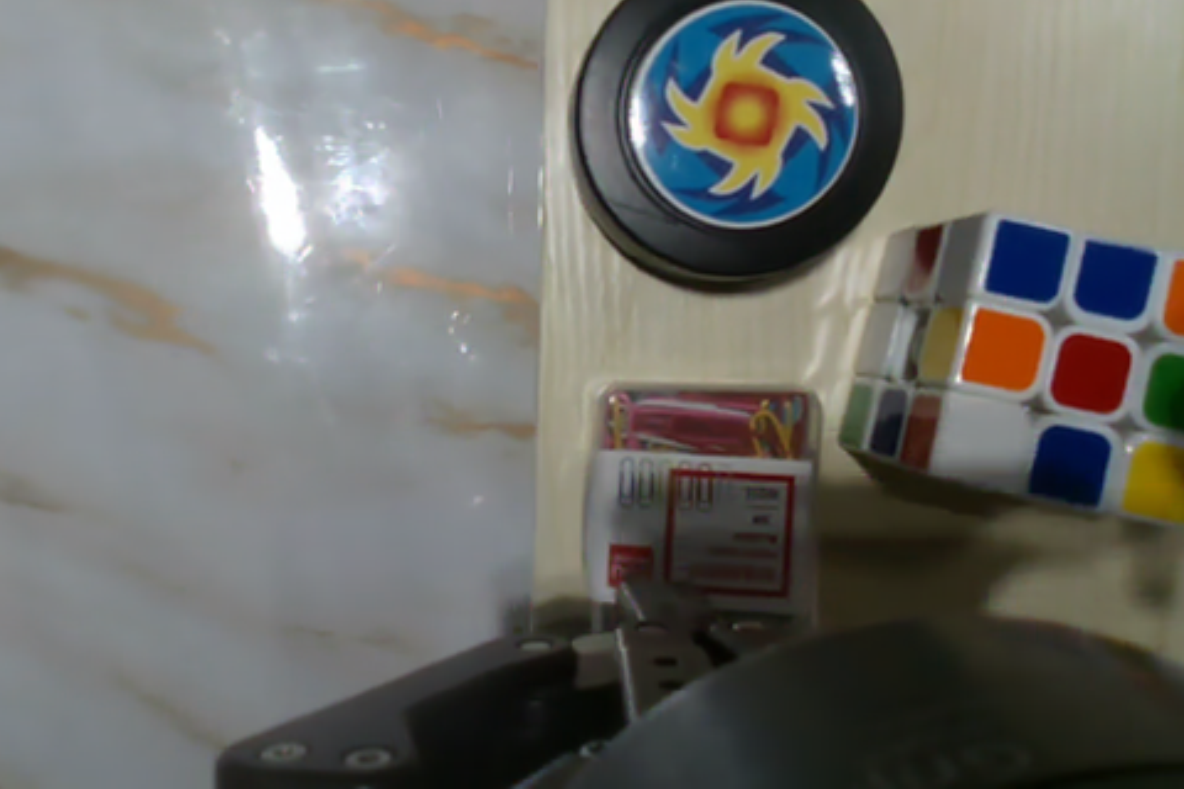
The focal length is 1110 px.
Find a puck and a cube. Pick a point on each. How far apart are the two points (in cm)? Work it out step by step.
Puck: pixel (736, 114), depth ≈ 24.6 cm
Cube: pixel (1049, 336), depth ≈ 22.5 cm
Offset in the image plane ≈ 7.6 cm
Depth offset = 24.6 - 22.5 = 2.1 cm
Distance = sqrt(offset in the image plane^2 + depth offset^2) = sqrt(7.6^2 + 2.1^2) = 7.9 cm
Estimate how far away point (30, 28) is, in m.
0.406
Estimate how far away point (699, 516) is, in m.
0.253
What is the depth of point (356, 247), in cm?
40.9
